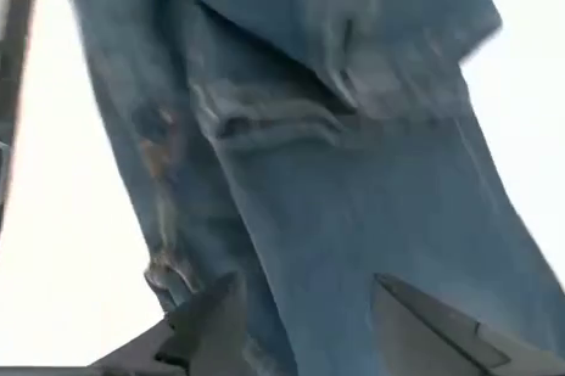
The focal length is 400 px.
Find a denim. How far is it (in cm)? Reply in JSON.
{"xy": [300, 150], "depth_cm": 24.5}
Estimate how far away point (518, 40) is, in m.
0.334
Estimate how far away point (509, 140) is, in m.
0.325
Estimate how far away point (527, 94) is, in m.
0.332
